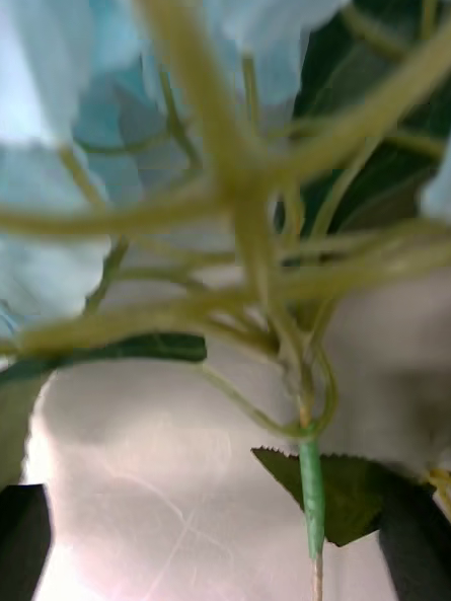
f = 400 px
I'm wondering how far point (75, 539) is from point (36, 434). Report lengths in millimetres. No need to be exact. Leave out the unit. 43
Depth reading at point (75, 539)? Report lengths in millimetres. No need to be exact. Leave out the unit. 133
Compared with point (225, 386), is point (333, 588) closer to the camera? No.
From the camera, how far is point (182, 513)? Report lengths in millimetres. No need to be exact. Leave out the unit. 128
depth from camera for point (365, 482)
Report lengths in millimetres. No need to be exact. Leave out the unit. 119
